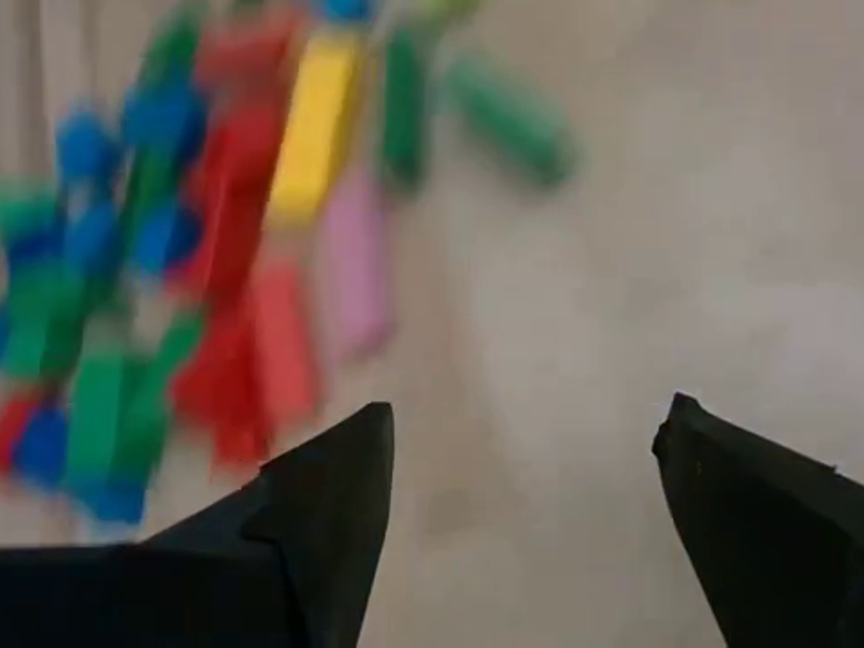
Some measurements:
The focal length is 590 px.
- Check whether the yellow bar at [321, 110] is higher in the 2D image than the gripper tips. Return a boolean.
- True.
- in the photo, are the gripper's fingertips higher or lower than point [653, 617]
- The gripper's fingertips are higher in the photo.
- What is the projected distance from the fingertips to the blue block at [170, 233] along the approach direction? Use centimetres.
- I'd say 18.4 centimetres.
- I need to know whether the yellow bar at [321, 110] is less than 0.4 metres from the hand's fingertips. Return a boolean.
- true
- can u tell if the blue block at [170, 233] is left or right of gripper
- Left, judging by the image.
